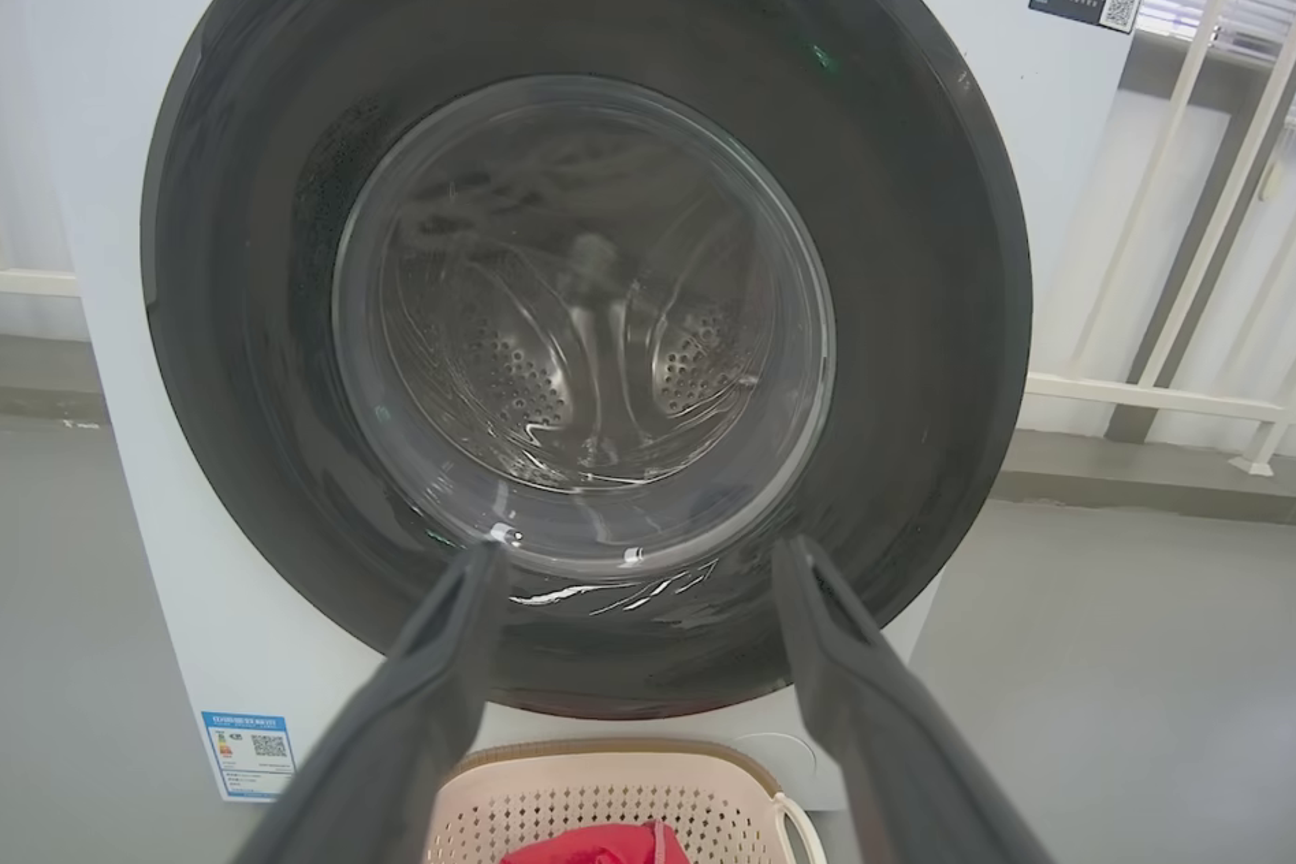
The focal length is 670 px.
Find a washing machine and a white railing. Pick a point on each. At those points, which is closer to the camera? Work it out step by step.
Washing machine: at (562, 241), depth ~ 43.0 cm
White railing: at (1285, 409), depth ~ 153.9 cm
Compare the depths: 43.0 < 153.9
Answer: washing machine
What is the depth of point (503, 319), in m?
0.462
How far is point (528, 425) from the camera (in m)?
0.503
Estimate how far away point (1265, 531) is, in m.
1.396
